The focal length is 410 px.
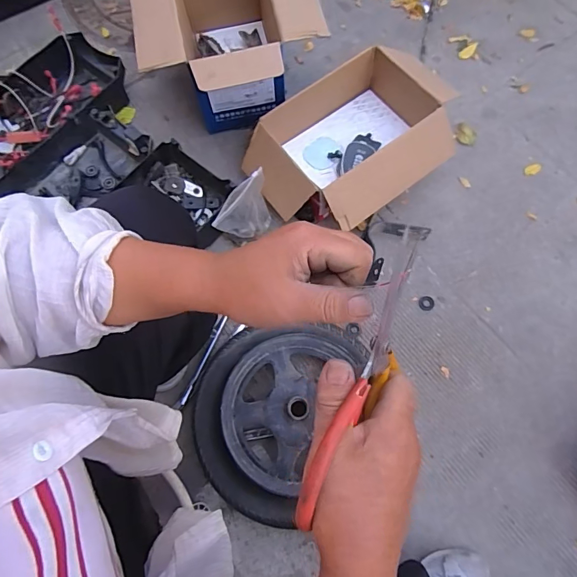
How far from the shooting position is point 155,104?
103.3 centimetres

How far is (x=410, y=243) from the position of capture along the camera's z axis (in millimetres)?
867

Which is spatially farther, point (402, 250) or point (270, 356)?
point (402, 250)

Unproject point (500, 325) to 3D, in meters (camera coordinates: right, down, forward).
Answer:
(0.420, 0.074, 0.817)

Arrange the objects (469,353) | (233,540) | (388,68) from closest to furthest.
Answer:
(233,540)
(469,353)
(388,68)

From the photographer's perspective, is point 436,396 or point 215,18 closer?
point 436,396

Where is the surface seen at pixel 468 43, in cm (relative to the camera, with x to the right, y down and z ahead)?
(46.6, -63.5, 106.7)

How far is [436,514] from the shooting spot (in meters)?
0.724

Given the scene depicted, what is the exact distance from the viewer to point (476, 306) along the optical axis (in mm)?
833

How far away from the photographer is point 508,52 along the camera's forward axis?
1065 mm

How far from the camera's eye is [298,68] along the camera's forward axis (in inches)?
40.59

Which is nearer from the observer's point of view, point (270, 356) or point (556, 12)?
point (270, 356)

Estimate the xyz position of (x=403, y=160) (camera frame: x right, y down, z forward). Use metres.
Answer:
(0.228, -0.254, 0.817)

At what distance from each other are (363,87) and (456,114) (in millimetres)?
232

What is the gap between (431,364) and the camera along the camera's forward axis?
79.7 cm

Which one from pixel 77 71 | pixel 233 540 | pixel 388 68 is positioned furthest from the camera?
pixel 77 71

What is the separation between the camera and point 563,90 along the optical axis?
1023mm

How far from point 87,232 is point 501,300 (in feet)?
2.586

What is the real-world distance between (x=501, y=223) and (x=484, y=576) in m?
0.663

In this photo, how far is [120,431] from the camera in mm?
367

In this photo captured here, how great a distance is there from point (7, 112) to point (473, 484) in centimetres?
127.4

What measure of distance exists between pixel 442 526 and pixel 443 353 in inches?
11.86

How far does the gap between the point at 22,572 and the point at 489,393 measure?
30.07 inches
